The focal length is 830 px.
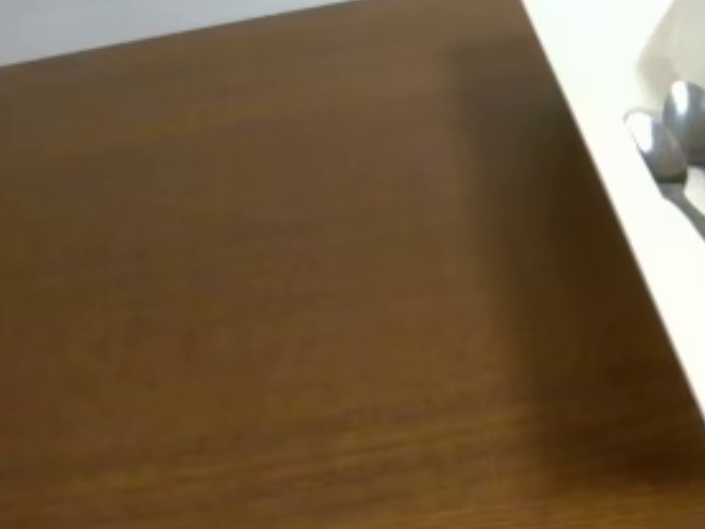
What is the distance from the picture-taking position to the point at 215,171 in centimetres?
44.9

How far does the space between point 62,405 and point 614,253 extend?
238 millimetres

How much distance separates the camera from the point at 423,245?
37.4 centimetres

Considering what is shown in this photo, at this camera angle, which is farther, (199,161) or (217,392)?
(199,161)

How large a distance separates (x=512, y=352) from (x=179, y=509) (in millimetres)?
136

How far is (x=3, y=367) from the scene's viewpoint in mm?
354

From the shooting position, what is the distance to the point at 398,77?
0.498m

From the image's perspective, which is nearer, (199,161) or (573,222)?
(573,222)

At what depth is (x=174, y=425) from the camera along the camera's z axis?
0.313m

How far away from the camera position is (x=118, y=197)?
0.445 metres

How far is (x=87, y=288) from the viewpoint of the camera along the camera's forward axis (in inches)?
15.19

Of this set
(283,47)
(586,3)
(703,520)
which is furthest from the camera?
(283,47)

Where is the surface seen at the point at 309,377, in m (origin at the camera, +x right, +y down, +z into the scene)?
(-0.017, 0.044, 0.322)

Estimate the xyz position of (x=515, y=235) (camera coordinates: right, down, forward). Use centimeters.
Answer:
(7.2, -1.3, 37.1)

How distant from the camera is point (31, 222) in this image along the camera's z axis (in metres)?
0.439

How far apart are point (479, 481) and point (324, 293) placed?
11.7 cm

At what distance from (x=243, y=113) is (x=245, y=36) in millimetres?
108

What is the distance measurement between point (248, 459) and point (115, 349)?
3.59 inches

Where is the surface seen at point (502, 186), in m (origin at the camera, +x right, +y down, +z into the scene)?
(0.071, -0.037, 0.399)

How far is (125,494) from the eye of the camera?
0.292 metres

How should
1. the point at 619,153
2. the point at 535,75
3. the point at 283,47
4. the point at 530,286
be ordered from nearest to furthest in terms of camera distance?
the point at 619,153
the point at 530,286
the point at 535,75
the point at 283,47

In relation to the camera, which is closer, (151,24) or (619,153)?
(619,153)

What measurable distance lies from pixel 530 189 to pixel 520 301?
7.7 centimetres
